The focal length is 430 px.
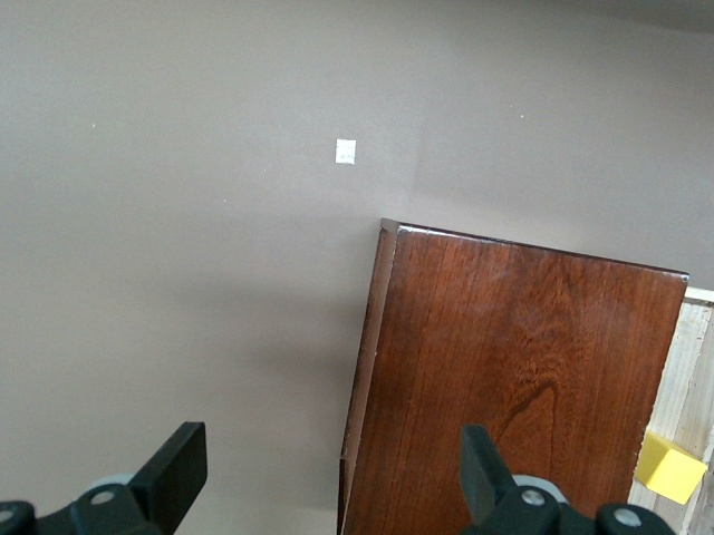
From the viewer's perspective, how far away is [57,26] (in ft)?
1.703

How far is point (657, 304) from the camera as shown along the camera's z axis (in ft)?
1.217

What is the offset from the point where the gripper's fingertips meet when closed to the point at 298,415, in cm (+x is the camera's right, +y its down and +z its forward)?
(-7.5, 13.5, 43.1)

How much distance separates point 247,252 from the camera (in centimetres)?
56.3

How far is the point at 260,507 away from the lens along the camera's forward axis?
2.010 ft

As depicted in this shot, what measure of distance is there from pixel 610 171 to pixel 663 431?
0.325 metres

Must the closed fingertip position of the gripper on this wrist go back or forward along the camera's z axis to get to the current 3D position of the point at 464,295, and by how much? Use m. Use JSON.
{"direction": "forward", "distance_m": 0.200}

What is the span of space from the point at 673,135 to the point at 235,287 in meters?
0.606

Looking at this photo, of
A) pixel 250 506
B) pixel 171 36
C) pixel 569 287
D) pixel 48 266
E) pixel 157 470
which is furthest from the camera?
pixel 250 506

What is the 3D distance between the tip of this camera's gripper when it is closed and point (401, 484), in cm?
26.0

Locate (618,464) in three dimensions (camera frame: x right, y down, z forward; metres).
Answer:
(0.236, 0.176, 0.391)

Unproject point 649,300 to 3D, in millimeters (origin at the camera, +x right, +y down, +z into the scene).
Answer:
(250, 24, 370)

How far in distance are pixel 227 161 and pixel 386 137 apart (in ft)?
0.671

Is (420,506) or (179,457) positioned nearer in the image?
(179,457)

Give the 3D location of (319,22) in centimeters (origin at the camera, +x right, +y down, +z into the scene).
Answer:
(-5.0, -30.7, 52.7)

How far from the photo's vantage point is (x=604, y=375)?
1.241 feet

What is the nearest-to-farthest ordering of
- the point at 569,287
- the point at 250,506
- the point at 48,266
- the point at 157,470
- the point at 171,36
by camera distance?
the point at 157,470 < the point at 569,287 < the point at 171,36 < the point at 48,266 < the point at 250,506

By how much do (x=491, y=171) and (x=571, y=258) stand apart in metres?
0.230

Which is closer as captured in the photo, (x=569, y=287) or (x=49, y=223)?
(x=569, y=287)

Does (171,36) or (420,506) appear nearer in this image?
(420,506)

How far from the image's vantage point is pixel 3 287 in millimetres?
560

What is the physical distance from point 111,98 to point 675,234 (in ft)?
2.475

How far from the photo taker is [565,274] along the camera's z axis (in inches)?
14.35

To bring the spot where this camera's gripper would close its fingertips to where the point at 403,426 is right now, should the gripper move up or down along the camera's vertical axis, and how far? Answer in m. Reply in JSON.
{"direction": "down", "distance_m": 0.073}

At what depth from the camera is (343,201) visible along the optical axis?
558 mm

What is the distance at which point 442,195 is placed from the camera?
0.561m

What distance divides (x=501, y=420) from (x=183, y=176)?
0.463m
